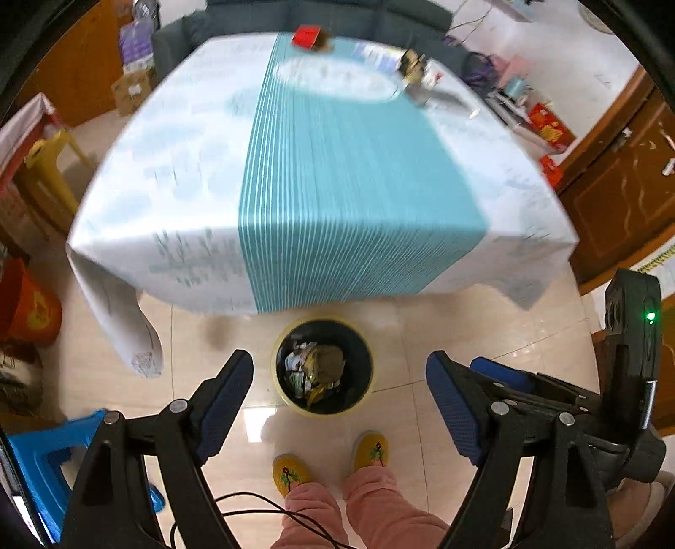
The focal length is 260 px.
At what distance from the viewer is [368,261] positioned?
246mm

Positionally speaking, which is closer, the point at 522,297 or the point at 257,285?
the point at 257,285

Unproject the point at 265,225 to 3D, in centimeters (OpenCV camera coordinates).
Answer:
(-5.1, -4.3, 17.7)

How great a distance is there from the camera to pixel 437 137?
0.896 feet

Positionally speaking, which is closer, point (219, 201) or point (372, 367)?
point (219, 201)

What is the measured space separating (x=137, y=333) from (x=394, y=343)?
0.74 m

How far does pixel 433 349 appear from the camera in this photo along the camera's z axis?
0.85 meters

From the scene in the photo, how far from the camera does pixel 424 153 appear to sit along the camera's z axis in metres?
0.25

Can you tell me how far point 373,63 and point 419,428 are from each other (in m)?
1.00

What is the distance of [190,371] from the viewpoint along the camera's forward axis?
2.218 ft

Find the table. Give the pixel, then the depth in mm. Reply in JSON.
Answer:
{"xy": [312, 168], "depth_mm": 204}

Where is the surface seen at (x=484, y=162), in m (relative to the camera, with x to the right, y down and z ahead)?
(0.197, -0.164, 0.276)

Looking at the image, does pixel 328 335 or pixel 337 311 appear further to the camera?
pixel 337 311

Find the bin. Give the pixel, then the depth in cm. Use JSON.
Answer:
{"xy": [323, 366], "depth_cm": 69.6}

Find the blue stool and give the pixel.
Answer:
[38, 460]

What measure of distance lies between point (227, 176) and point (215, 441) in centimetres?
18.9

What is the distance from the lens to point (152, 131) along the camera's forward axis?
0.20 metres

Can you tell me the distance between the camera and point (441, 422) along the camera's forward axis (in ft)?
2.48

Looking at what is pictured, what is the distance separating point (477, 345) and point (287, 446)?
77.1cm

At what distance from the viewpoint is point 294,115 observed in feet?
0.77
